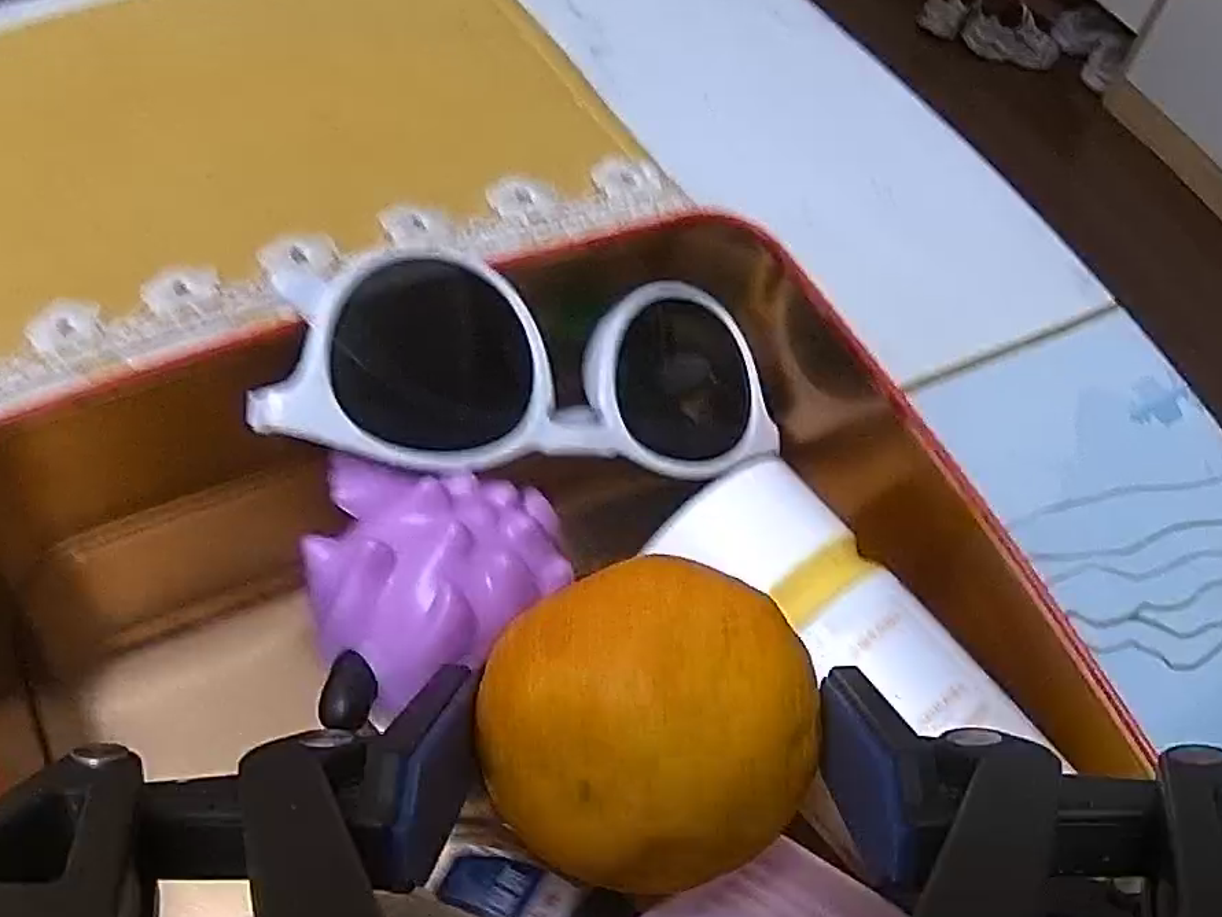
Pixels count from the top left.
1. Quick check: the orange wider than 0.1 m? Answer yes or no.
no
